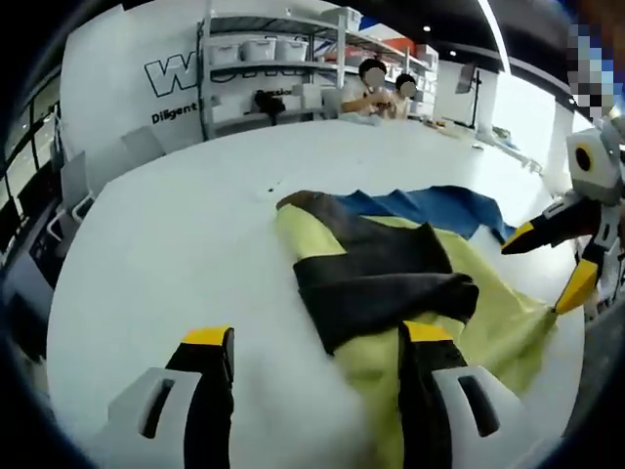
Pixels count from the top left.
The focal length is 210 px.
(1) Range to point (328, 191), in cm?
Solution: 32.5 centimeters
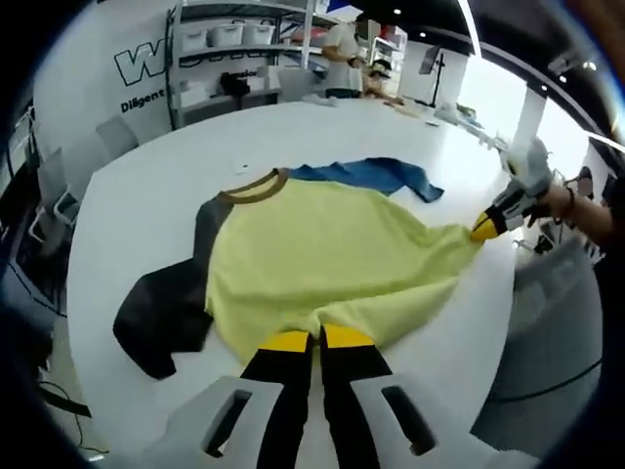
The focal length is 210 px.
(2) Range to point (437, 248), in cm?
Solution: 27.2 centimeters
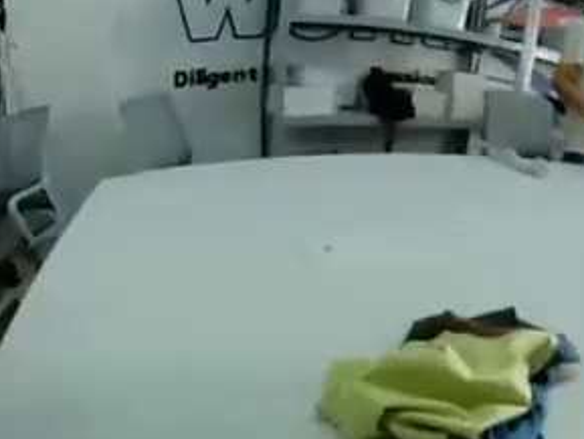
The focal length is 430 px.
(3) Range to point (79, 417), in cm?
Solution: 34.8 centimeters
